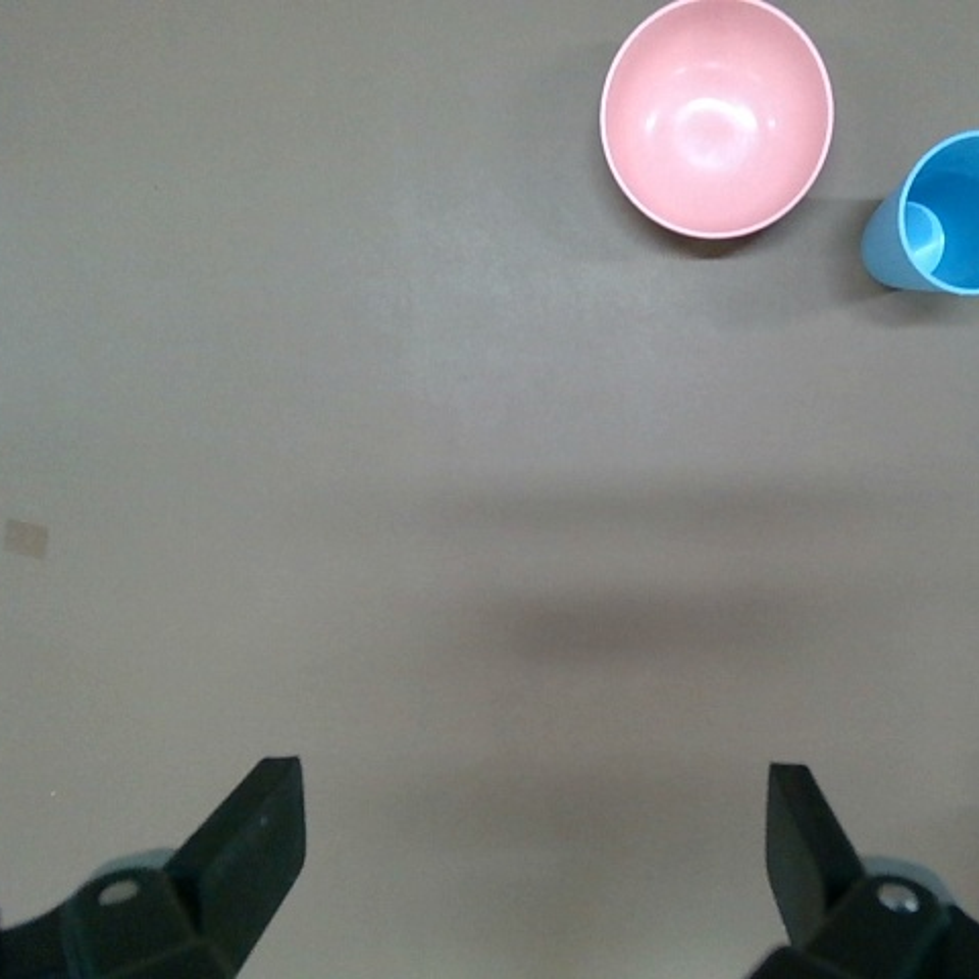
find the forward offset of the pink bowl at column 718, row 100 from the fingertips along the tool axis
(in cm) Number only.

35.1

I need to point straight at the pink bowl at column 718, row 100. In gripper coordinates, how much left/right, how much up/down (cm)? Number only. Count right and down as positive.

9.1, -26.2

